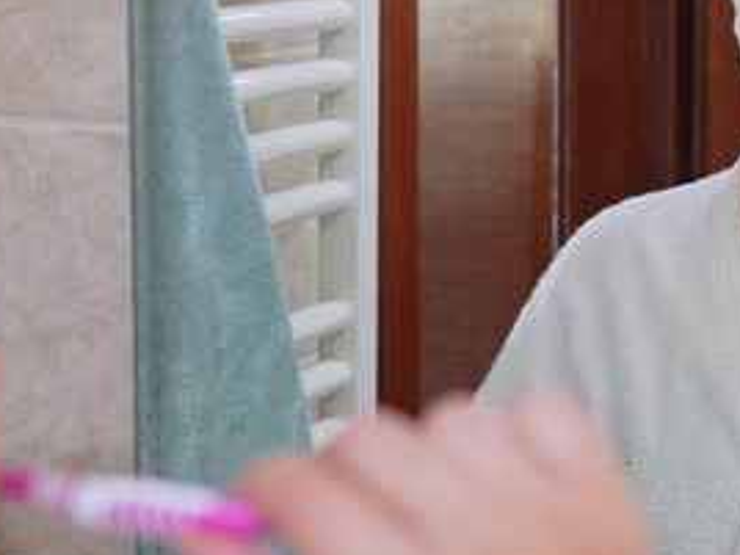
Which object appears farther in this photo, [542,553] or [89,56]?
[89,56]

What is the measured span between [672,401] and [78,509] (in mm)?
542

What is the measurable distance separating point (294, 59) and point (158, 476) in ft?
0.84

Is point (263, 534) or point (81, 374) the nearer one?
point (263, 534)

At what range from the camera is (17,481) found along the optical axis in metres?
0.68

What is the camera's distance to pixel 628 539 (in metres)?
0.65

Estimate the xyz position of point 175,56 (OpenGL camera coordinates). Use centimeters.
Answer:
(-11, 13, -131)

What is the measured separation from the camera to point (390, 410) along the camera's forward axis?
1279mm

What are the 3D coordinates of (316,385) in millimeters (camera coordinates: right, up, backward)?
(-31, -61, -1307)

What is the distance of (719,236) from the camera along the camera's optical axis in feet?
3.74

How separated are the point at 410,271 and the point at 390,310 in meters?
0.03

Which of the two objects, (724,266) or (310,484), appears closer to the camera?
(310,484)

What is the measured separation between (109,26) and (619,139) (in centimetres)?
34

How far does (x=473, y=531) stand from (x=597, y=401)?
1.85 ft

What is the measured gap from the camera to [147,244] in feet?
4.39

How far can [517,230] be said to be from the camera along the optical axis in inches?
47.3

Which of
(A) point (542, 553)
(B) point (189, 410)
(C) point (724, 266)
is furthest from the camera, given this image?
(B) point (189, 410)

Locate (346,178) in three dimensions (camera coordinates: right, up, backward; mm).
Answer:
(-13, 57, -1298)

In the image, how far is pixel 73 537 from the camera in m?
1.39

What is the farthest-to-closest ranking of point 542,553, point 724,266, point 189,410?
point 189,410
point 724,266
point 542,553

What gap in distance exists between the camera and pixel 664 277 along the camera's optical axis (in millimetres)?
1157

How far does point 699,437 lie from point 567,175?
0.15 meters

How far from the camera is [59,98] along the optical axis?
1351mm
